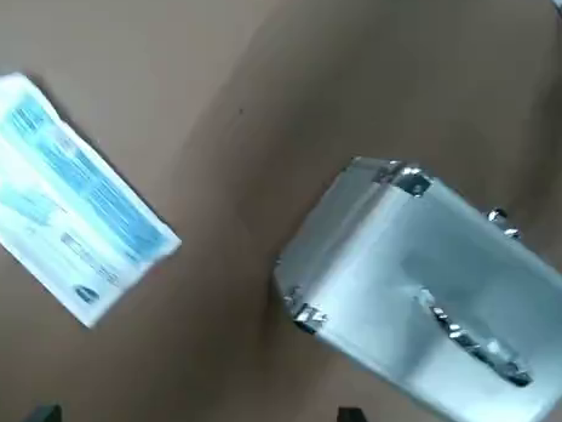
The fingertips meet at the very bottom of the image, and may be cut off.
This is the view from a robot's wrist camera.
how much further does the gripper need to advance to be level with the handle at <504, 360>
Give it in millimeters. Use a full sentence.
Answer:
The forward distance from the fingertips along the gripper's axis to the handle at <504, 360> is 234 millimeters.
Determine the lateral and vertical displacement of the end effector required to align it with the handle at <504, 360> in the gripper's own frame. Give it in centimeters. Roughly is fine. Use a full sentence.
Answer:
To center the handle at <504, 360> on the tool axis, the gripper moves 24 centimeters to the right and 6 centimeters down.
